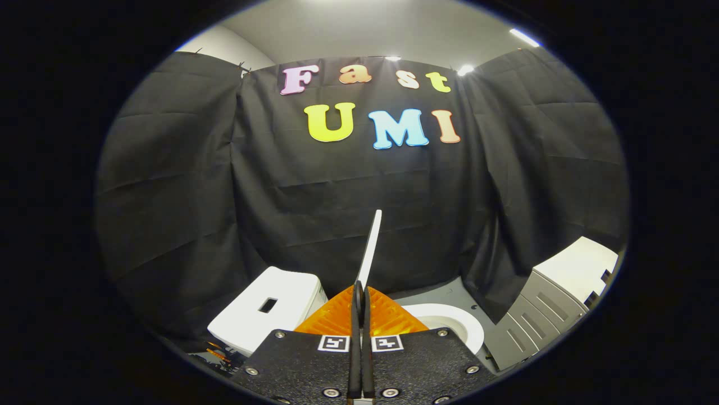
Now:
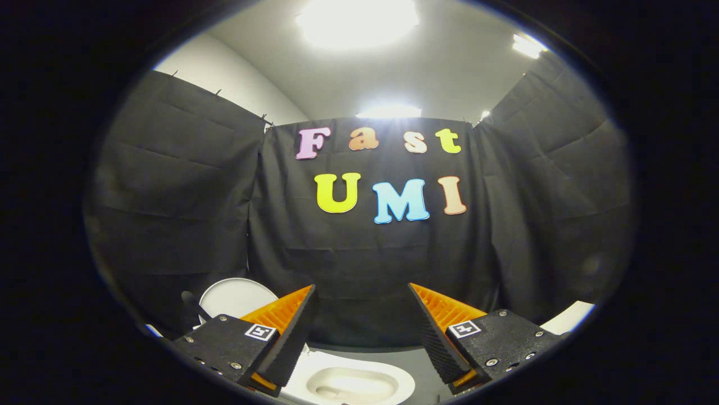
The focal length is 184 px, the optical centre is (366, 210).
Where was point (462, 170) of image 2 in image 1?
[453, 107]
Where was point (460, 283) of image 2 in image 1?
[461, 212]
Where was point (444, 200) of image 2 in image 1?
[439, 130]
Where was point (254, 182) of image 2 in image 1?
[235, 123]
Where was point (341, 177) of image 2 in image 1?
[334, 107]
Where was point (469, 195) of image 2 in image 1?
[461, 129]
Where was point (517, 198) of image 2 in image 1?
[509, 136]
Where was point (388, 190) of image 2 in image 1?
[386, 118]
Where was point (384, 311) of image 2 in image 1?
[392, 244]
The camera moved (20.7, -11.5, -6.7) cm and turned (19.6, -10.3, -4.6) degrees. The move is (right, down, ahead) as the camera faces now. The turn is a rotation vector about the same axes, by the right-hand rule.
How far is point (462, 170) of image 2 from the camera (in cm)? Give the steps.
Same point in image 1: (453, 107)
Lens distortion: too large to triangulate
Estimated depth ≈ 122.8 cm
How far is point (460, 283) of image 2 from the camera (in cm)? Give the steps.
Same point in image 1: (461, 212)
Lens distortion: too large to triangulate
Estimated depth ≈ 103.3 cm
